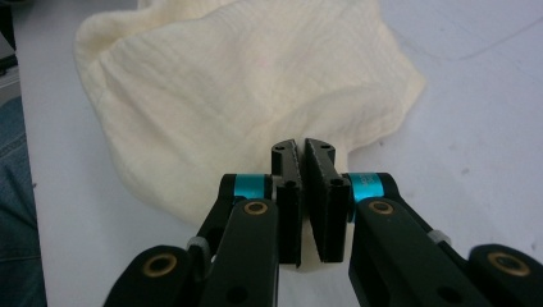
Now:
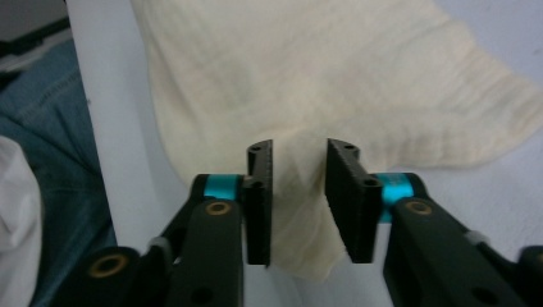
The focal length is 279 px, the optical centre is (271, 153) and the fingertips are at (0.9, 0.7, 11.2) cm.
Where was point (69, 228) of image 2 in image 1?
[17, 297]
